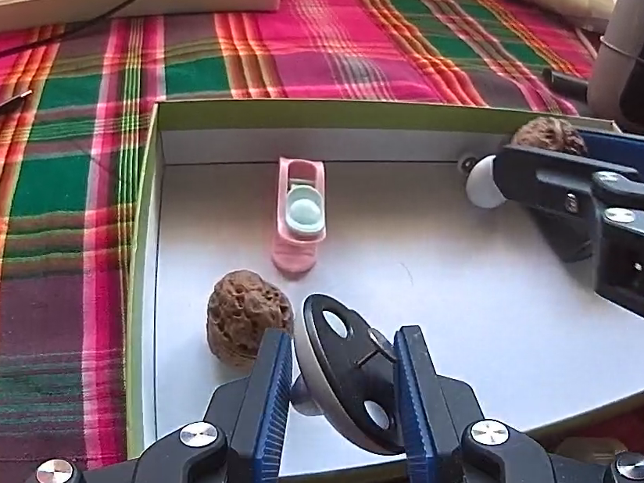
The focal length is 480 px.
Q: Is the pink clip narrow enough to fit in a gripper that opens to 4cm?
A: yes
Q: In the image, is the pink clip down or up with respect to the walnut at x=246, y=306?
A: up
